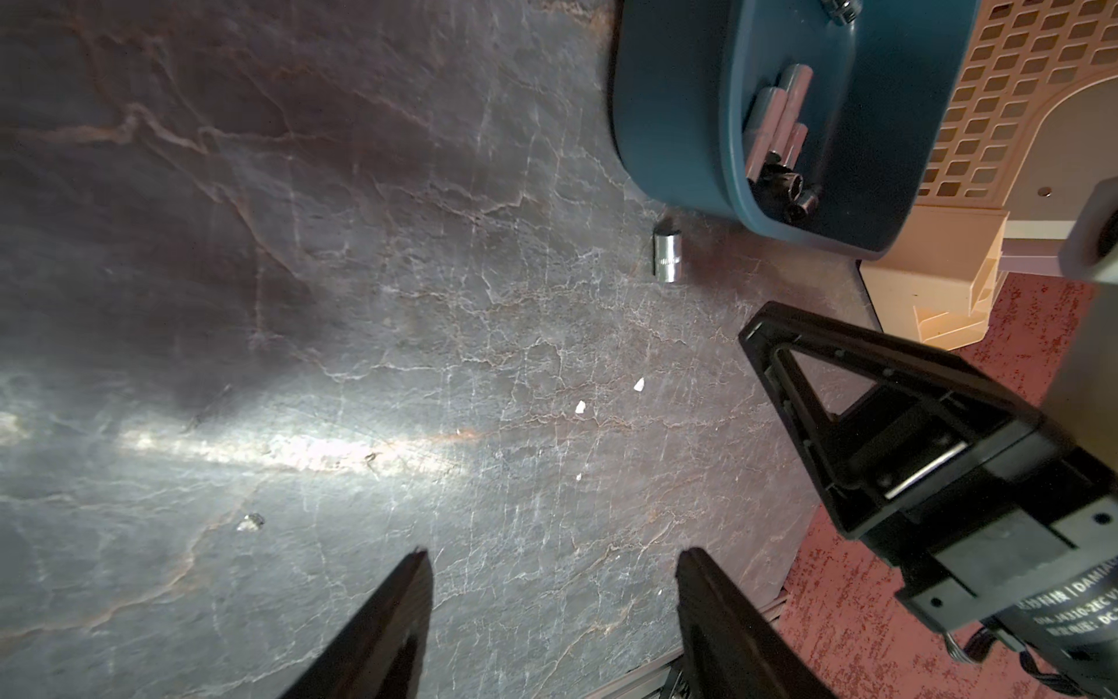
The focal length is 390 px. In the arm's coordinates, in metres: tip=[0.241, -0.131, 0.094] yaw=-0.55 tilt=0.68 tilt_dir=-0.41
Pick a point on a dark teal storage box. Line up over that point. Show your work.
Dark teal storage box: at (700, 54)
Spot straight below the gripper: (422, 418)
Offset right in the picture ≈ 0.086 m
Offset up in the picture ≈ 0.116 m
Picture right, in the arm's axes = (cos(yaw), sin(yaw)) = (cos(-0.55), sin(-0.55)) = (0.853, -0.523)
Picture up, in the arm's axes = (-sin(yaw), cos(yaw)) = (0.523, 0.853)
Move = offset right · picture right + offset up · picture up = 0.086 · (0.853, -0.523) + 0.116 · (0.523, 0.853) = (0.134, 0.054) m
New position = tip + move = (0.241, -0.131) + (0.134, 0.054) = (0.375, -0.077) m
Length of the move = √(0.134² + 0.054²) = 0.144 m
Lined up before the move (within 0.02 m)? 0.144 ≥ 0.02, so no
